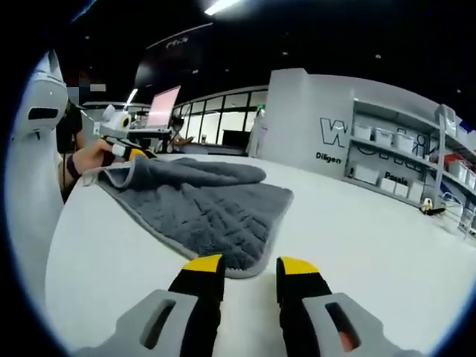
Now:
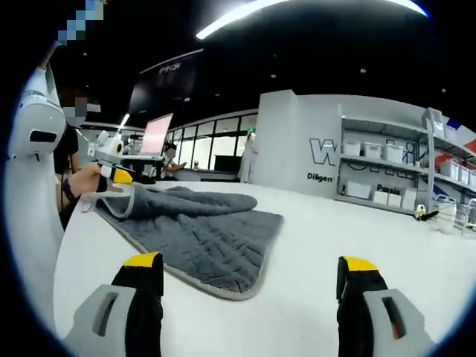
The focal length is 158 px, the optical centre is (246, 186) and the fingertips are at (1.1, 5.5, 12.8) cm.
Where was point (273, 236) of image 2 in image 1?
[280, 211]
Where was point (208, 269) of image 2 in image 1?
[207, 242]
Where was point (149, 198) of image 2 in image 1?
[151, 165]
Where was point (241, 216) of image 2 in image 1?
[248, 188]
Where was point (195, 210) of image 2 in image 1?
[199, 179]
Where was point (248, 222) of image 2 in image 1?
[255, 195]
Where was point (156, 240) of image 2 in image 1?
[155, 210]
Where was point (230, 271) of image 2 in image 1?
[232, 245]
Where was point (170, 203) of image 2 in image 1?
[174, 171]
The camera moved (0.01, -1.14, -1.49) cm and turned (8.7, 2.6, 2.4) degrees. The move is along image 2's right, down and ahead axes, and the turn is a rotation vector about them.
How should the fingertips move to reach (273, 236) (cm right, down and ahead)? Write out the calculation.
Same point in image 1: (280, 211)
Lens distortion: small
With the camera's turn undone = (280, 211) rotated by (-8.7, -2.6, -2.4) degrees = (275, 235)
Shift in x = 275 - 273 = 2 px, too small to triangulate
Depth by eye: about 25.7 cm
Right of the camera: about 4.6 cm
Down from the camera: about 8.6 cm
From the fingertips = (right, down, depth) - fingertips = (4.6, 8.6, 25.7) - (1.1, 5.5, 12.8) = (3.5, 3.1, 12.9) cm
Would closing now pinch that exact spot? no
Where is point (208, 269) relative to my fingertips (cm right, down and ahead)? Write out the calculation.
Same point in image 1: (207, 242)
Lens distortion: too large to triangulate
Depth by eye: about 13.9 cm
Right of the camera: about -3.8 cm
Down from the camera: about 8.3 cm
From the fingertips = (right, down, depth) - fingertips = (-3.8, 8.3, 13.9) - (1.1, 5.5, 12.8) = (-4.9, 2.8, 1.1) cm
Would closing now pinch that exact spot? no
